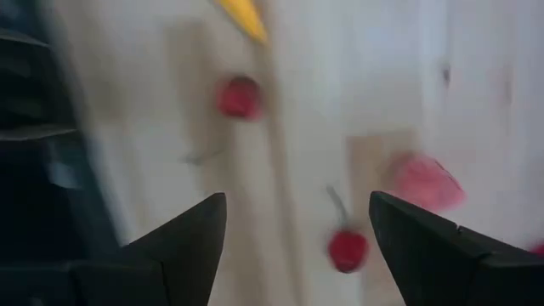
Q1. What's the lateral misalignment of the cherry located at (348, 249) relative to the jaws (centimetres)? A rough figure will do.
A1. Approximately 3 centimetres to the right.

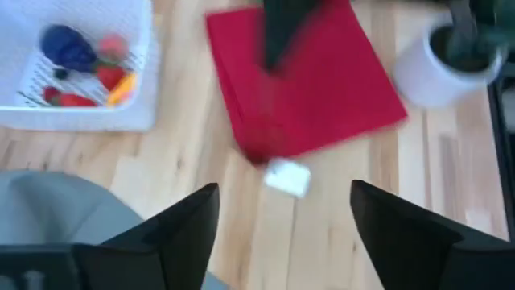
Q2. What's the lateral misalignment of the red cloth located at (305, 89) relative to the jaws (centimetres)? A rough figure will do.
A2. Approximately 5 centimetres to the right.

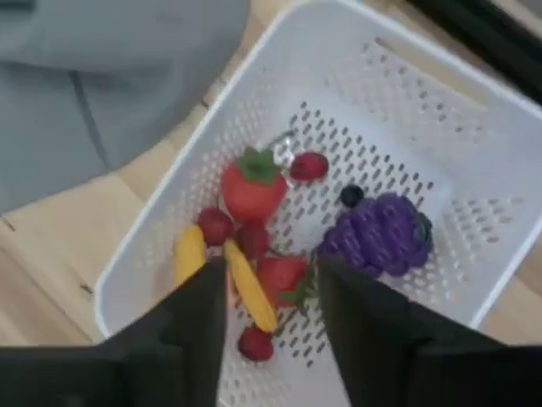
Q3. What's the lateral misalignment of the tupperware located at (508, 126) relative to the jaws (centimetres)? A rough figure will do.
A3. Approximately 12 centimetres to the right.

